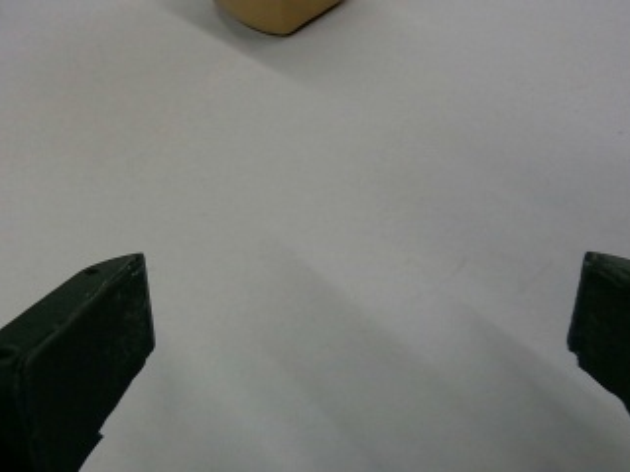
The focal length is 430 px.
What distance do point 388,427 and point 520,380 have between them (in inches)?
1.48

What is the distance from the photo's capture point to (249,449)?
4.54 inches

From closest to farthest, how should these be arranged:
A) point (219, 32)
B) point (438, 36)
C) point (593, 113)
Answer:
point (593, 113), point (438, 36), point (219, 32)

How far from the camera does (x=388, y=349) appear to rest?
0.124m

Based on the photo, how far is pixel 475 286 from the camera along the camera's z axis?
0.426 ft

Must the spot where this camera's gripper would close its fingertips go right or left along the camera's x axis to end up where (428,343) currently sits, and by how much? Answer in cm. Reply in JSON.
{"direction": "right", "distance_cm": 2.2}

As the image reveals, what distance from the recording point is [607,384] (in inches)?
3.05

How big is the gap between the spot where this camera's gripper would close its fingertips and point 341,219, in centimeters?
4.0

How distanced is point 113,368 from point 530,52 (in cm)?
19.6

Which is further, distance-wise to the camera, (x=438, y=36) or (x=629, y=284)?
(x=438, y=36)

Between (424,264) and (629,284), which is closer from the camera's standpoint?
(629,284)

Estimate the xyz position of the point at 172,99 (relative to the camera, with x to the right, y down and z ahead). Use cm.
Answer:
(-6.7, -6.5, 20.3)

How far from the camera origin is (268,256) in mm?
147

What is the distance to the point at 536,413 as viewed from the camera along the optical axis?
10.9 cm

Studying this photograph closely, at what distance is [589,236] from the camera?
133 mm

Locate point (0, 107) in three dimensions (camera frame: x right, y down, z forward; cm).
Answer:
(-16.3, -6.7, 22.2)

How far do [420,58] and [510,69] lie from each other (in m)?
0.039

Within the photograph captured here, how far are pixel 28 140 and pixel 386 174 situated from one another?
170 mm

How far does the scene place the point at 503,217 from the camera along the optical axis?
0.141 m

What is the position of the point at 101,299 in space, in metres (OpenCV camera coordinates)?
(-0.037, 0.011, 0.074)

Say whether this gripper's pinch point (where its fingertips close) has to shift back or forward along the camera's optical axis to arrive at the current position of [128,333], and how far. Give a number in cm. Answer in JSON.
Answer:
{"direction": "back", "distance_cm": 3.0}

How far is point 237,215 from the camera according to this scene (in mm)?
159

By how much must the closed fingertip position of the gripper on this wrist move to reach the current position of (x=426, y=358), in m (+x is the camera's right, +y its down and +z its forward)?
(0.021, 0.028, 0.008)

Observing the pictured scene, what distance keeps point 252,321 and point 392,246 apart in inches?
2.02

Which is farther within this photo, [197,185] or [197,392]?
[197,185]

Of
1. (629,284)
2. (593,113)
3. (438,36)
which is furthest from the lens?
(438,36)

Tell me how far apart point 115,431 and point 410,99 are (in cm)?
15.9
